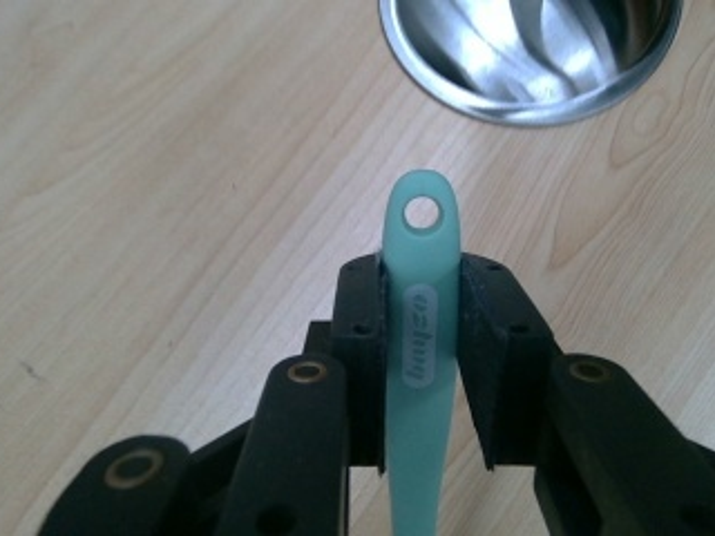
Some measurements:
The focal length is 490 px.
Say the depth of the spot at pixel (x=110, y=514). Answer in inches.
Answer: The depth is 2 in.
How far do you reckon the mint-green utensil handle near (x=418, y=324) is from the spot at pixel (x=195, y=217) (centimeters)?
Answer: It's about 17 cm.
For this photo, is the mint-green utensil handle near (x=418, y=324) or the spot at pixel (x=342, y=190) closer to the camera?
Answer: That would be the mint-green utensil handle near (x=418, y=324).
